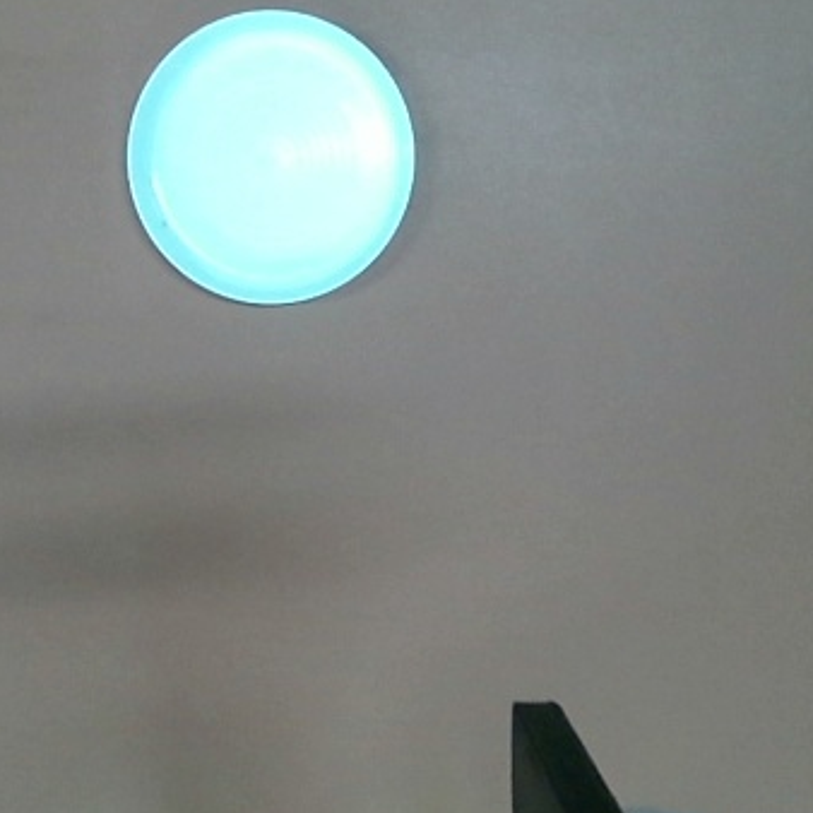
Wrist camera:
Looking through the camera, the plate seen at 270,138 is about 61.0 centimetres away.
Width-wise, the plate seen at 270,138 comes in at 18.5 centimetres.
